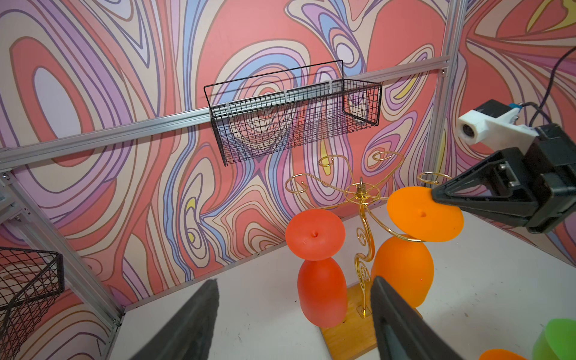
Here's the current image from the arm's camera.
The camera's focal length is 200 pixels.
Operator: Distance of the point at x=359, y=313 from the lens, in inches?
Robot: 18 inches.
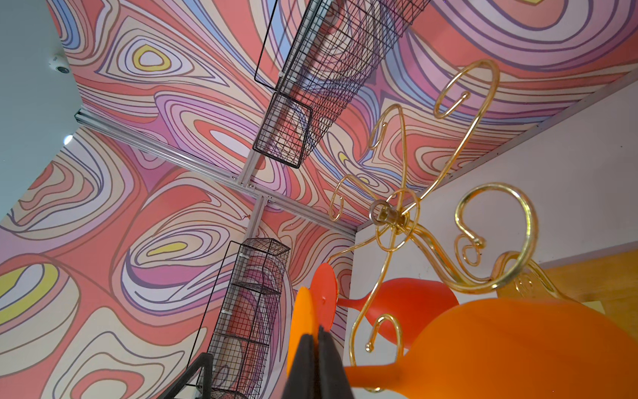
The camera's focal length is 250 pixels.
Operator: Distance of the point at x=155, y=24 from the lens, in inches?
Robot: 20 inches.
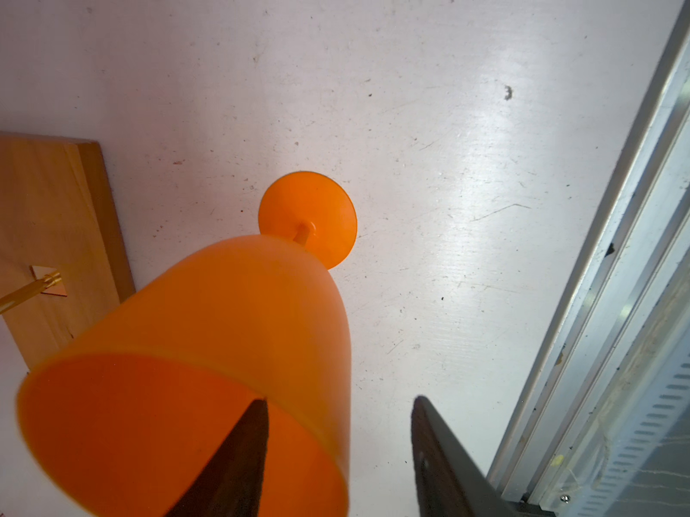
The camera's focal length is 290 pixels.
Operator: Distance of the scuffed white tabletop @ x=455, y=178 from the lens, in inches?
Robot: 8 inches.
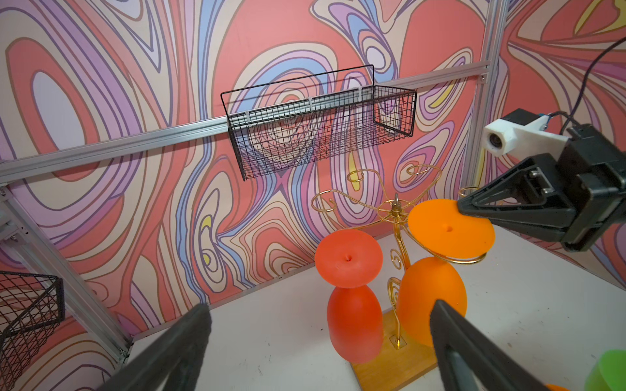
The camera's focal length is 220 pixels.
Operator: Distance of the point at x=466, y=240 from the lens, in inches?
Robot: 9 inches.
